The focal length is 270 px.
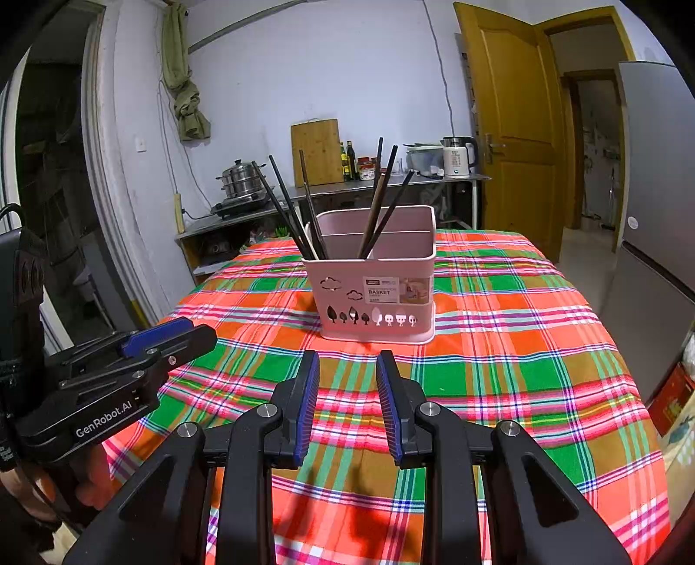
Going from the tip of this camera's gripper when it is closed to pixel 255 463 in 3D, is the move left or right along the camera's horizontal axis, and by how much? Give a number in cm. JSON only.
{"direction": "left", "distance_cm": 2.4}

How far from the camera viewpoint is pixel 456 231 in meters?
0.63

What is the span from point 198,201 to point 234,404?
5.718ft

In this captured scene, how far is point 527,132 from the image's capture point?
3.955ft

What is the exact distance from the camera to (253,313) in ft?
1.34

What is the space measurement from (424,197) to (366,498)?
174.4 centimetres

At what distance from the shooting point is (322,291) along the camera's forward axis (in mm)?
312

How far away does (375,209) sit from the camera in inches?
9.76

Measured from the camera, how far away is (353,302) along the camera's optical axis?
1.004 feet

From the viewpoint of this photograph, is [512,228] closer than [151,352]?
No

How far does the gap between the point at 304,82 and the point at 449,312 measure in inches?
70.13

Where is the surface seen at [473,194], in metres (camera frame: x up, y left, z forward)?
(0.556, -0.732, 1.338)

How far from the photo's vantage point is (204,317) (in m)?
0.42

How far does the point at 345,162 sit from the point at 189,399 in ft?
5.45

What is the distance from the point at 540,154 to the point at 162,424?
215.0 cm

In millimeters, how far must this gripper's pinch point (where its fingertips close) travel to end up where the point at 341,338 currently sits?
210

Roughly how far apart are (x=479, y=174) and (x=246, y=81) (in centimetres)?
164.1

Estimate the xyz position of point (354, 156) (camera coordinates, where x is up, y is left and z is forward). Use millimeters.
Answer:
(881, -55, 1589)

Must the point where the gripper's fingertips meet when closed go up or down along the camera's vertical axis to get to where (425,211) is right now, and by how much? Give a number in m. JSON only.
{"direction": "up", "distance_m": 0.135}

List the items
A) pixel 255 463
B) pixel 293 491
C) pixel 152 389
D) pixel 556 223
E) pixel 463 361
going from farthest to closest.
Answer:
1. pixel 556 223
2. pixel 463 361
3. pixel 293 491
4. pixel 152 389
5. pixel 255 463

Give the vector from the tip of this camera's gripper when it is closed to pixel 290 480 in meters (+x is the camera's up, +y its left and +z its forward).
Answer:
(-0.122, 0.048, 0.051)

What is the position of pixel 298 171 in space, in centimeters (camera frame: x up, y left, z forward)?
(79.0, 31.5, 162.6)

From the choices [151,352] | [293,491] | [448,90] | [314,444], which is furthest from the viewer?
[448,90]

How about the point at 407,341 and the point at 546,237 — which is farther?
the point at 546,237

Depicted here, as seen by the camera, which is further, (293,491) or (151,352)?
(293,491)

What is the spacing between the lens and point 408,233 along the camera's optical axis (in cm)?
28.9

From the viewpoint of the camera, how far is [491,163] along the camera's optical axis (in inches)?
51.81
